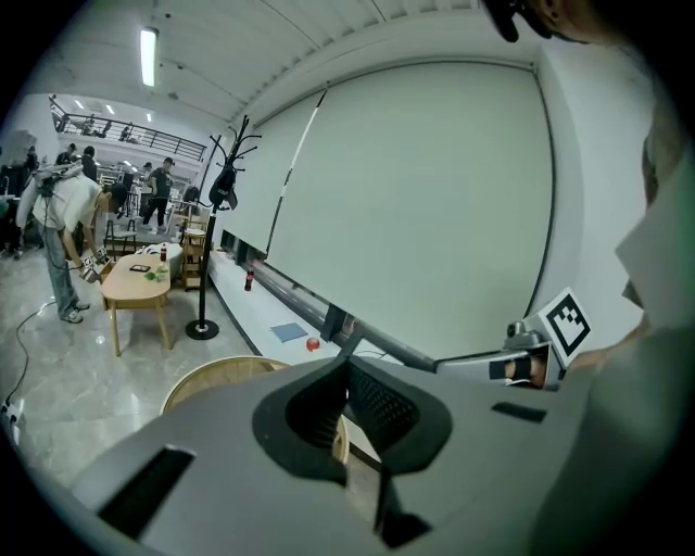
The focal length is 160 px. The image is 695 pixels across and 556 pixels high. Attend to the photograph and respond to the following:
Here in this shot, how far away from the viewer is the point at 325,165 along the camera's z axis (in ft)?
3.410

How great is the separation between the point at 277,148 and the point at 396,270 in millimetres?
1817

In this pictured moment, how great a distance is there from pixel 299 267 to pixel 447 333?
38.67 inches

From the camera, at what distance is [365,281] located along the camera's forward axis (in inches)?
33.75

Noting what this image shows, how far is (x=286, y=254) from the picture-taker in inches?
48.30

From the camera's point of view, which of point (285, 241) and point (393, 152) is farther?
point (285, 241)

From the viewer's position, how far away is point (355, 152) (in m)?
0.905

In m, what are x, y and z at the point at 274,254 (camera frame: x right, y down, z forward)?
(-0.628, -0.170, 1.318)

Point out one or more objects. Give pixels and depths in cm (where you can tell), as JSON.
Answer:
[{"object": "small wooden table", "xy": [135, 286]}, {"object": "coat stand", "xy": [206, 261], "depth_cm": 102.5}]

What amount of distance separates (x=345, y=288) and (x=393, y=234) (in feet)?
1.284

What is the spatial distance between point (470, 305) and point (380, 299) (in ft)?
1.356

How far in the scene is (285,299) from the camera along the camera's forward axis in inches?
54.31

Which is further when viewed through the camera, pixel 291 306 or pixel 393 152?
pixel 291 306

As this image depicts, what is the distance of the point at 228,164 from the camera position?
0.881 meters

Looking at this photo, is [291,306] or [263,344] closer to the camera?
[263,344]

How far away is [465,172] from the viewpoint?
0.585 meters

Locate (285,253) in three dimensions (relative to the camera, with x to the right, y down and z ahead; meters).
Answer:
(-0.496, -0.166, 1.236)

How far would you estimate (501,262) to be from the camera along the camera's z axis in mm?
523
